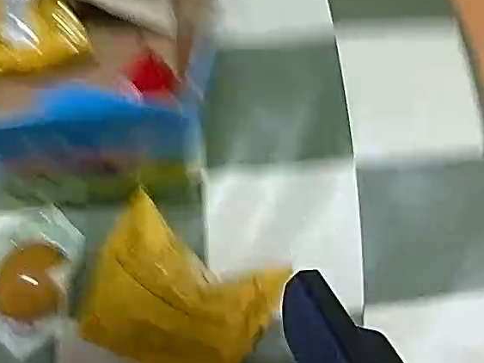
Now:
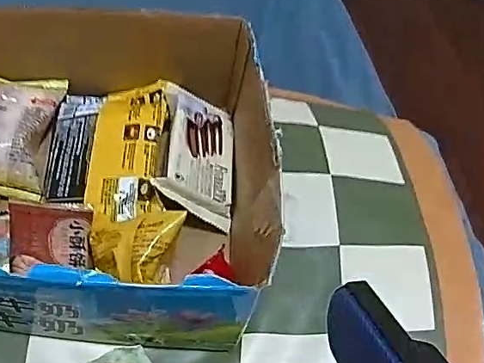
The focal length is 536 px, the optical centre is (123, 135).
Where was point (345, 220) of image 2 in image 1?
[338, 1]
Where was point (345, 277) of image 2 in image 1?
[345, 86]
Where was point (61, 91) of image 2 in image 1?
out of view
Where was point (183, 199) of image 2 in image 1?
out of view
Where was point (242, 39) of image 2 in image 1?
out of view
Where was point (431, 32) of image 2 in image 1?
out of view
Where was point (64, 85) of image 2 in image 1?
out of view
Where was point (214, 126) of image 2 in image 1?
out of view
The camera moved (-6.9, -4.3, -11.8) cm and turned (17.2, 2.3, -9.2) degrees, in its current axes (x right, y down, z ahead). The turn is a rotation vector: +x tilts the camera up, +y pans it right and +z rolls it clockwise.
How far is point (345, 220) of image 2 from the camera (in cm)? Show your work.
In image 1: (338, 1)
Lens distortion: too large to triangulate
Depth by eye ≈ 42.3 cm
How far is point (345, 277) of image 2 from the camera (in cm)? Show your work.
In image 1: (345, 86)
Lens distortion: too large to triangulate
Depth by eye ≈ 39.0 cm
